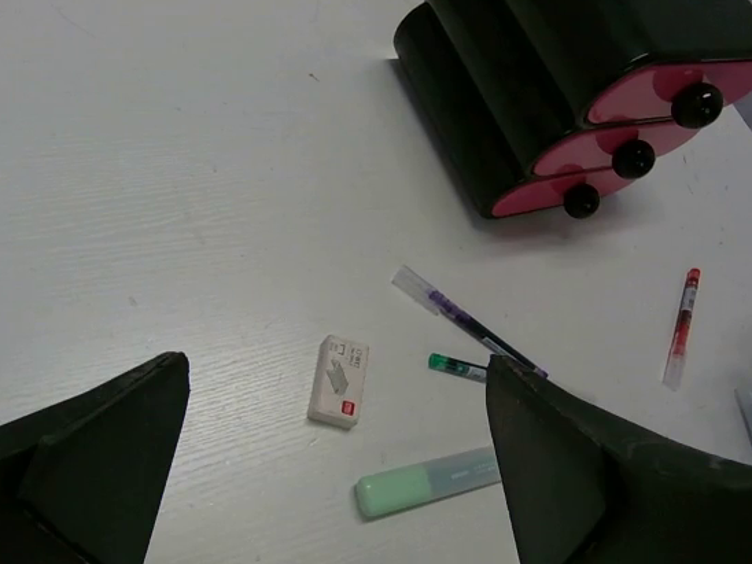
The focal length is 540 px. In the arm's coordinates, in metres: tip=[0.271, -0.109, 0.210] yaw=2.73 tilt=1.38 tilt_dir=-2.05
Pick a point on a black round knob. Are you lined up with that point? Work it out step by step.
Black round knob: pixel (697, 104)
Spot straight below the gripper: (229, 482)
Offset right in the picture ≈ 0.264 m
Offset up in the picture ≈ 0.235 m
Picture right, in the arm's axes = (cos(yaw), sin(yaw)) = (cos(2.73), sin(2.73)) = (-0.916, 0.400)
Picture up, in the arm's axes = (-sin(yaw), cos(yaw)) = (-0.400, -0.916)
Move = offset right * picture right + offset up * picture up = 0.264 * (-0.916, 0.400) + 0.235 * (-0.400, -0.916) = (-0.336, -0.110) m
New position = tip + move = (0.271, -0.109) + (-0.336, -0.110) = (-0.065, -0.219) m
Length of the move = sqrt((-0.336)^2 + (-0.110)^2) = 0.354 m
Lined up (within 0.02 m)? 0.354 >= 0.02, so no
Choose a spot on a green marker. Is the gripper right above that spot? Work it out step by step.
Green marker: pixel (393, 491)
Spot straight below the gripper: (229, 482)
Offset right in the picture ≈ 0.098 m
Offset up in the picture ≈ -0.003 m
Picture right, in the arm's axes = (cos(yaw), sin(yaw)) = (cos(2.73), sin(2.73)) = (-0.916, 0.400)
Picture up, in the arm's axes = (-sin(yaw), cos(yaw)) = (-0.400, -0.916)
Move = offset right * picture right + offset up * picture up = 0.098 * (-0.916, 0.400) + (-0.003) * (-0.400, -0.916) = (-0.089, 0.042) m
New position = tip + move = (0.271, -0.109) + (-0.089, 0.042) = (0.182, -0.067) m
Length of the move = sqrt((-0.089)^2 + 0.042^2) = 0.098 m
Lined up (within 0.02 m)? 0.098 >= 0.02, so no
